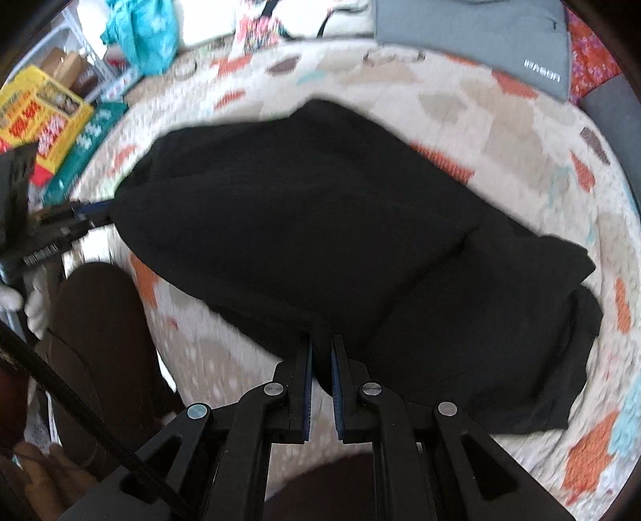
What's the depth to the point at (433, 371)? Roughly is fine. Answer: The depth is 121mm.
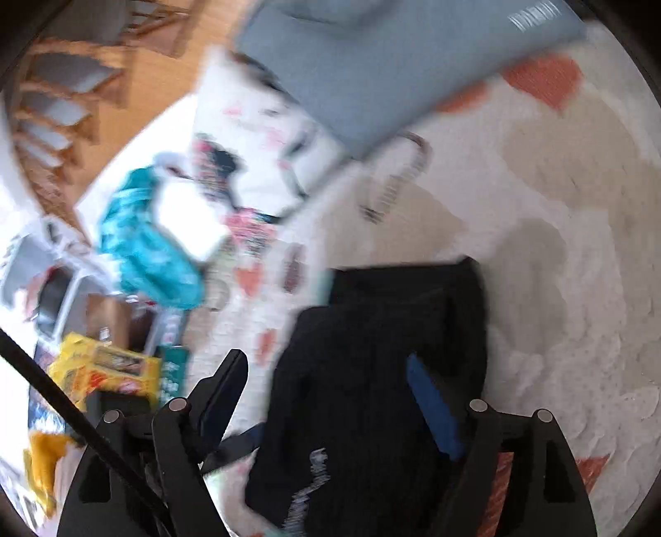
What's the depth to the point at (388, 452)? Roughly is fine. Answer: The depth is 95mm.
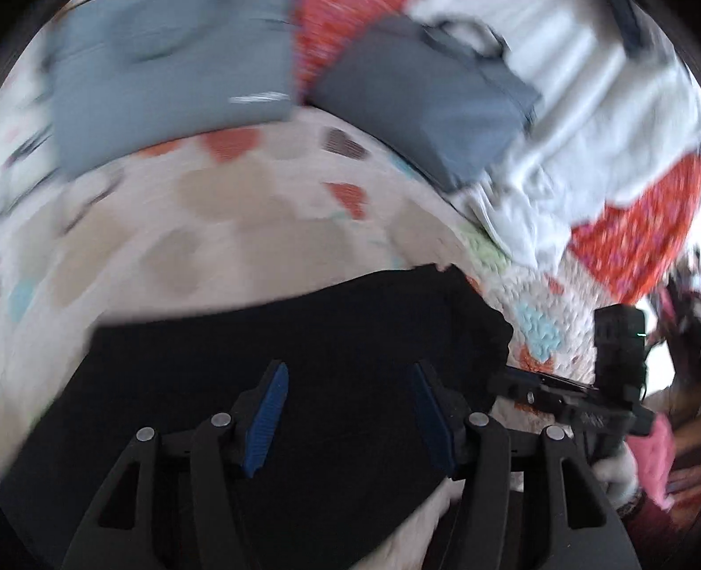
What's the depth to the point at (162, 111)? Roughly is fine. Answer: The depth is 237mm.
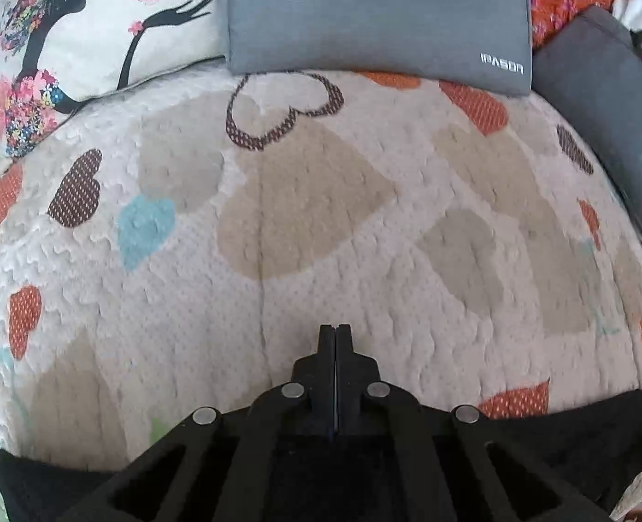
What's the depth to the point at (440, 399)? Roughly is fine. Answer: The depth is 124mm.
